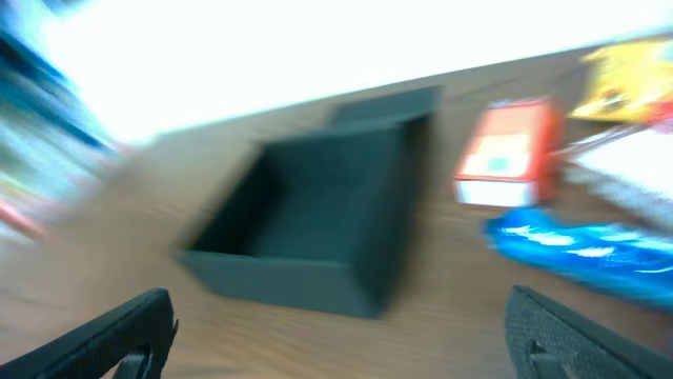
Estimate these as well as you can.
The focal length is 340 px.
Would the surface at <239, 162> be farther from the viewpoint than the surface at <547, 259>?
yes
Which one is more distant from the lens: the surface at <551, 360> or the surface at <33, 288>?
My answer is the surface at <33, 288>.
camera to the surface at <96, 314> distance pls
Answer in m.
About 0.432 m.
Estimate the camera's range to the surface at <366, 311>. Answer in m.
0.281 m.
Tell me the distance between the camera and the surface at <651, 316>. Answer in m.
Roughly 0.217 m from the viewpoint.
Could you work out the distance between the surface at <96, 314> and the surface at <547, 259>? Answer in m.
~0.507 m
